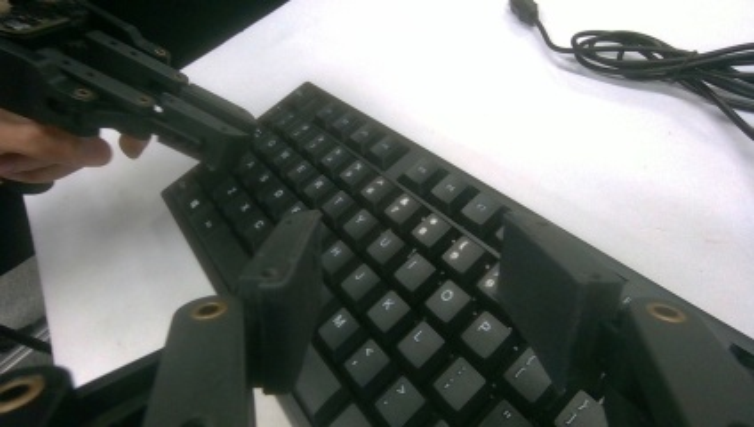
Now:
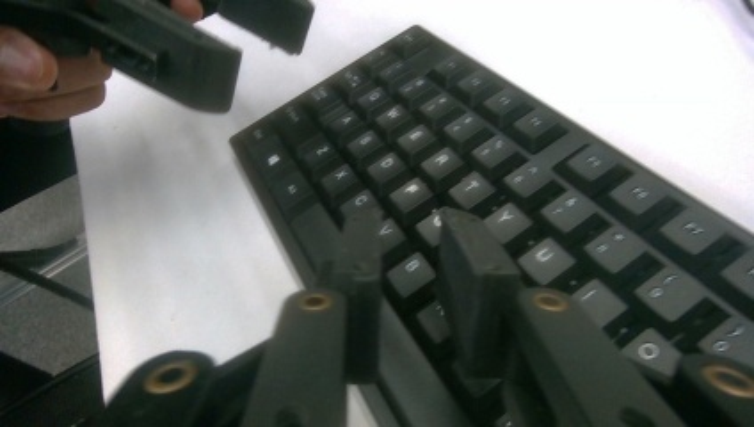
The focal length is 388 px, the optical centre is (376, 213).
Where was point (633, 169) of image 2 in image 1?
[450, 171]
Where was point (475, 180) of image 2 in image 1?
[340, 196]
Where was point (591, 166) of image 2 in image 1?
[420, 173]
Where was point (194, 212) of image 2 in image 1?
[136, 256]
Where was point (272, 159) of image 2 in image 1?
[194, 203]
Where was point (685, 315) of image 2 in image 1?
[470, 267]
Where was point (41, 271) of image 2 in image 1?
[9, 355]
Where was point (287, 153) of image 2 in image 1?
[205, 197]
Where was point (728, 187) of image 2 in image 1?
[528, 175]
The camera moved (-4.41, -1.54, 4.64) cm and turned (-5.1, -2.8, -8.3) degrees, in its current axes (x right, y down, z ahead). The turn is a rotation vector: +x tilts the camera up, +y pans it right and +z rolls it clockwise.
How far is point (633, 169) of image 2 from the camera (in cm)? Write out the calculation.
Match in image 1: (450, 171)
Lens distortion: small
Corrected for the turn = (450, 171) rotated by (5.1, 2.8, 8.3) degrees = (479, 148)
Disparity in x = 479 - 633 = -154 px
Pixels from centre = 479 - 376 = 103 px
Depth = (focal length * move right - pixels from centre * move ahead) / disparity = (388 * (-4.41) - 103 * 4.64) / (-154) = (-1711.08 - 477.92) / (-154) = -2189 / (-154) = 14.2 cm
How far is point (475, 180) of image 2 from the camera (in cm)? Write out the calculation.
Match in image 1: (340, 196)
Lens distortion: small
Corrected for the turn = (340, 196) rotated by (5.1, 2.8, 8.3) degrees = (364, 158)
Disparity in x = 364 - 475 = -111 px
Pixels from centre = 364 - 376 = -12 px
Depth = (focal length * move right - pixels from centre * move ahead) / disparity = (388 * (-4.41) - (-12) * 4.64) / (-111) = (-1711.08 - (-55.68)) / (-111) = -1655.4 / (-111) = 14.9 cm
